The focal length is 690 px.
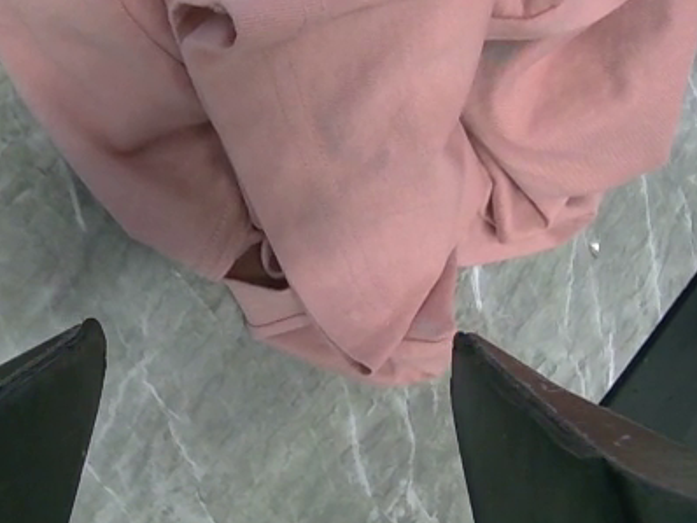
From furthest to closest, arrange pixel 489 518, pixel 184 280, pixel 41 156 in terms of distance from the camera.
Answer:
pixel 184 280
pixel 41 156
pixel 489 518

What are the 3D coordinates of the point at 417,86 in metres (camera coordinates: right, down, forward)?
(0.019, -0.049, 0.192)

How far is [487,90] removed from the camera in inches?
9.58

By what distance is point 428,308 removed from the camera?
250mm

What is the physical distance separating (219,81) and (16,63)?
6.2cm

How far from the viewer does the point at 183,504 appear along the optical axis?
250 millimetres

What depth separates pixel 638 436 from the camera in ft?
0.306

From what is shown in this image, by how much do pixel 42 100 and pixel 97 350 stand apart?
8.8 centimetres

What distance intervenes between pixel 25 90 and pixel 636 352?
0.347 m

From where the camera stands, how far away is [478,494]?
0.416 feet

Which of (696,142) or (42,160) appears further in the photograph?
(696,142)

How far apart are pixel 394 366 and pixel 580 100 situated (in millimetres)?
115

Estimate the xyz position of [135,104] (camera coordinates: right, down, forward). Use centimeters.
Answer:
(-6.0, -4.4, 18.9)

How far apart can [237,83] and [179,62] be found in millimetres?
20

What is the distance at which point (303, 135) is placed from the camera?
0.193 metres

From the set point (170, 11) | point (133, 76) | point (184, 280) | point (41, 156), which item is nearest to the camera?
point (170, 11)

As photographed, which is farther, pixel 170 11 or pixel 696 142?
pixel 696 142

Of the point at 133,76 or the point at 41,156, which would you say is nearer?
the point at 133,76

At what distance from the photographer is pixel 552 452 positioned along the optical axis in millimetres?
91

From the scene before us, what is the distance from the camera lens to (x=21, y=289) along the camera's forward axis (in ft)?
0.693

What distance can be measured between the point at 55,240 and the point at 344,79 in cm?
10.7

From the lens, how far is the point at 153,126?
197 mm

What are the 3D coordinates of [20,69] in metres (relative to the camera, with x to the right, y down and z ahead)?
(-0.092, -0.054, 0.185)
